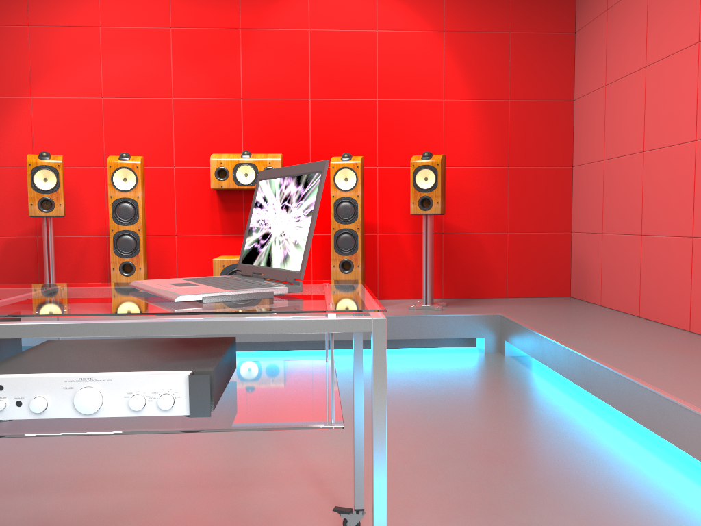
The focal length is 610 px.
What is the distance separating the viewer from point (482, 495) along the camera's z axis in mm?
1870

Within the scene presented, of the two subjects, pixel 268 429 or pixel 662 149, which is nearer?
pixel 268 429

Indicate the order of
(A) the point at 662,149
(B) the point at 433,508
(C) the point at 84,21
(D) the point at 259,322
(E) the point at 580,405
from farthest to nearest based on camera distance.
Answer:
(C) the point at 84,21
(A) the point at 662,149
(E) the point at 580,405
(B) the point at 433,508
(D) the point at 259,322

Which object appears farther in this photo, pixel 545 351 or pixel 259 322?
pixel 545 351

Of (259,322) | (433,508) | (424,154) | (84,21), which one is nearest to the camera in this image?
(259,322)

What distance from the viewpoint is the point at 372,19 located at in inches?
176

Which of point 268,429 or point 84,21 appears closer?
point 268,429

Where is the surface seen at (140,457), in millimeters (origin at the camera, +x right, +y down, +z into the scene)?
(-758, 701, 2193)

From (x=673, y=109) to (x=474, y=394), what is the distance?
1925 mm

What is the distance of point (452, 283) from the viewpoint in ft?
15.2

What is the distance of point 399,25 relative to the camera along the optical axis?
14.7 ft

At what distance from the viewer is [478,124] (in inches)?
180

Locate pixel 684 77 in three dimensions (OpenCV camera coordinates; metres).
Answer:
(1.78, -0.99, 3.23)

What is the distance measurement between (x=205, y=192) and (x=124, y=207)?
2.32 ft

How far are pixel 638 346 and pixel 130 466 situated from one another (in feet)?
7.42

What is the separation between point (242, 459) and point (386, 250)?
2.64 metres

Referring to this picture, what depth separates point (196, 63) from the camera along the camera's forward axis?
14.5ft

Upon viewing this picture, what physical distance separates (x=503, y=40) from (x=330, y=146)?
1516 millimetres

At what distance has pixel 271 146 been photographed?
4490mm

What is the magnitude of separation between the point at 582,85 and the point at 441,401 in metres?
2.82

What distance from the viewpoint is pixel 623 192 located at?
12.7ft

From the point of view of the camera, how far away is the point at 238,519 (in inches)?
68.0

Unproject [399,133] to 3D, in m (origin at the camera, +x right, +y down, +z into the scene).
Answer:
(0.37, -0.97, 4.54)
